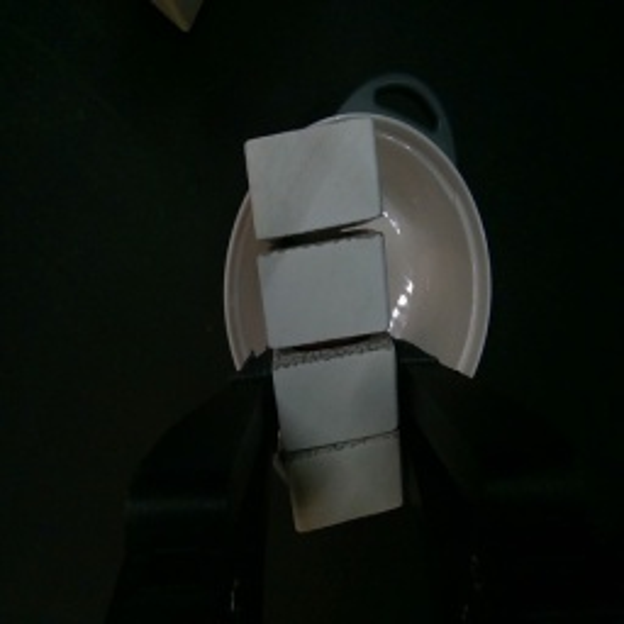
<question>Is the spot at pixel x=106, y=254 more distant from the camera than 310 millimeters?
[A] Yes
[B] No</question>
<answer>B</answer>
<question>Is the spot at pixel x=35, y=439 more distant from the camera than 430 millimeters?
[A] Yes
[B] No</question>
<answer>B</answer>
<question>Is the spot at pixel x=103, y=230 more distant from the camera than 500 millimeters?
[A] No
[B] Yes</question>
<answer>A</answer>
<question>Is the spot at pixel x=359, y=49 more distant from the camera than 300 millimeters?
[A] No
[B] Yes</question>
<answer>A</answer>
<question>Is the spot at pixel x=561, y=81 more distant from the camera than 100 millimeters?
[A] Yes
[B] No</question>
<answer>A</answer>
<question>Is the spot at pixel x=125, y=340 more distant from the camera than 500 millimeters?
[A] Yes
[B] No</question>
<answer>B</answer>
